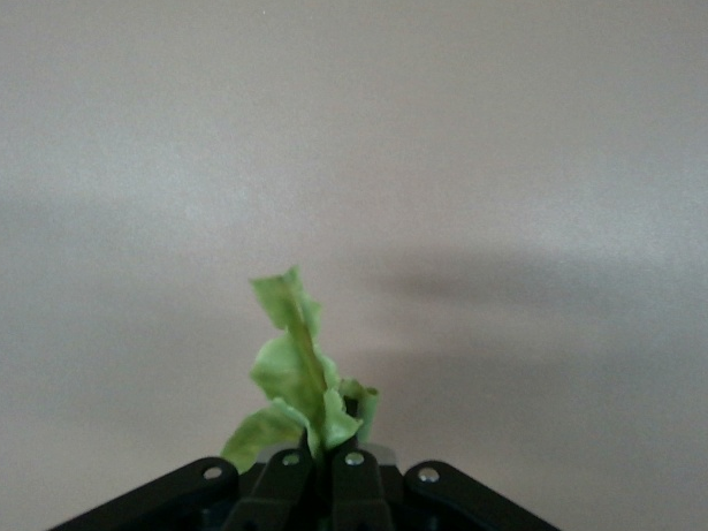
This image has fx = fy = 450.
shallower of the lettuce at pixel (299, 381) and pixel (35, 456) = lettuce at pixel (299, 381)
